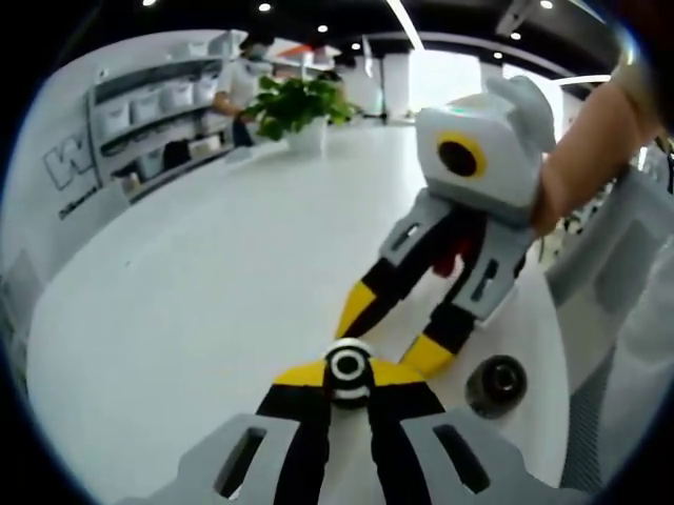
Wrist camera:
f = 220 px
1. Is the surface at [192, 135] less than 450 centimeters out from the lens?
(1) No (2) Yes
(2) Yes
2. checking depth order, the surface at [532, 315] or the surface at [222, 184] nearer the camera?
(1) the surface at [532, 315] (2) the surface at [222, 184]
(1) the surface at [532, 315]
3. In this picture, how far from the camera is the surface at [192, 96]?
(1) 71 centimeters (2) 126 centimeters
(2) 126 centimeters
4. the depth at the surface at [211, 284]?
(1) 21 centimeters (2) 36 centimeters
(1) 21 centimeters
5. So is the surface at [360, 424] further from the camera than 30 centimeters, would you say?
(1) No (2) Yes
(1) No
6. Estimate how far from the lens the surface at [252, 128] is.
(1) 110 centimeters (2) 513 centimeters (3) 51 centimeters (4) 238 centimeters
(1) 110 centimeters
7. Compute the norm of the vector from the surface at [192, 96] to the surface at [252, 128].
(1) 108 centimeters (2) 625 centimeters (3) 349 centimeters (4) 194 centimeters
(1) 108 centimeters
